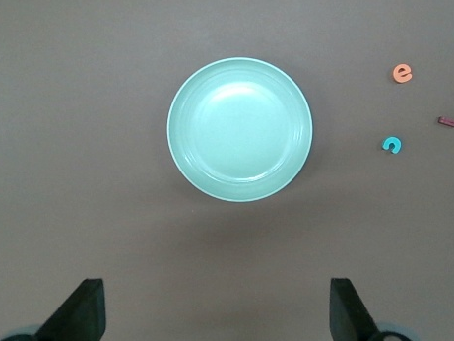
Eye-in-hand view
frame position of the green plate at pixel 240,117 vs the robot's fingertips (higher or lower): higher
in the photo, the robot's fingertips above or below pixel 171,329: above
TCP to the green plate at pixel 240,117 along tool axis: 37.8 cm
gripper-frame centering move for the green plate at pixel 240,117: right 0.7 cm, up 6.4 cm
